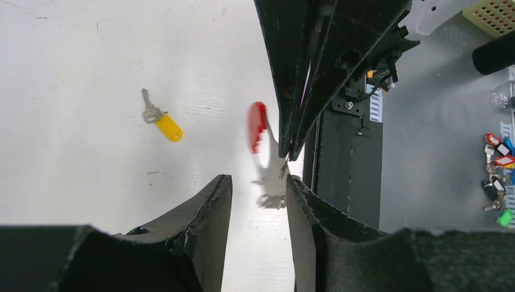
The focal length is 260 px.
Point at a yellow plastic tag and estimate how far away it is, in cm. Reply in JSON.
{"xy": [165, 124], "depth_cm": 38.9}
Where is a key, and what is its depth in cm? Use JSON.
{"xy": [152, 115], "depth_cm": 38.7}
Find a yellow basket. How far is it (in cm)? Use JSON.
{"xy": [491, 13], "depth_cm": 58.5}
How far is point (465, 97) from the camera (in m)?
0.584
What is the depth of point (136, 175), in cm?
37.0
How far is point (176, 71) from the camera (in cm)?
40.9
